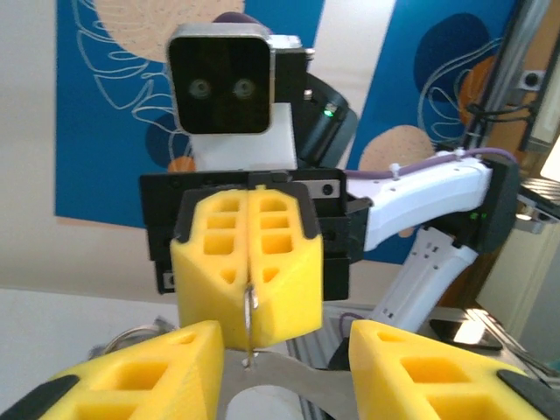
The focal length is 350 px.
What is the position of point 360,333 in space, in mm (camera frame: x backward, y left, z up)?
(-82, -19, -30)

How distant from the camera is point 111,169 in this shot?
640 mm

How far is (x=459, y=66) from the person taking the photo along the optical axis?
661 millimetres

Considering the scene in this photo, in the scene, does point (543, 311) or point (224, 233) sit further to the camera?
point (543, 311)

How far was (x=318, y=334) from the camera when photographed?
2.327 ft

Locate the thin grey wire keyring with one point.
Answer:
(251, 306)

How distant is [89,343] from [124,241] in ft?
0.680

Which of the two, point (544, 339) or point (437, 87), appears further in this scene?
point (544, 339)

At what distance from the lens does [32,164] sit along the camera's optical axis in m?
0.615

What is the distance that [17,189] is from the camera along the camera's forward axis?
62.7cm

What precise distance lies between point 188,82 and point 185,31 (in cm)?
1.8

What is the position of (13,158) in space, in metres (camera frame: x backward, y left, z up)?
(-0.607, 0.476, 0.090)

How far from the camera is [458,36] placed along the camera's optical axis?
0.639 metres

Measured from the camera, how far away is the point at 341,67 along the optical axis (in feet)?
2.069

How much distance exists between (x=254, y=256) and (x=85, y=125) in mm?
622

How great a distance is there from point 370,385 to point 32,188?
73.9 centimetres

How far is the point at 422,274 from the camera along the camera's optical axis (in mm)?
444

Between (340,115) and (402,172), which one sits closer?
(340,115)
